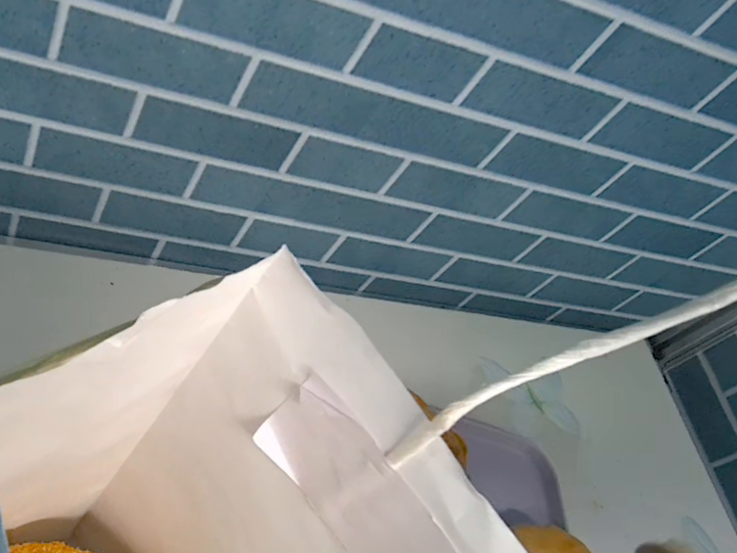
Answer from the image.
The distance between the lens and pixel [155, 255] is 55.4 centimeters.
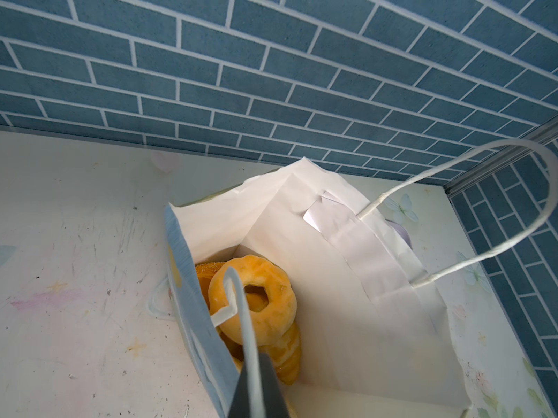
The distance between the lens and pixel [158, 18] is 30.6 centimeters.
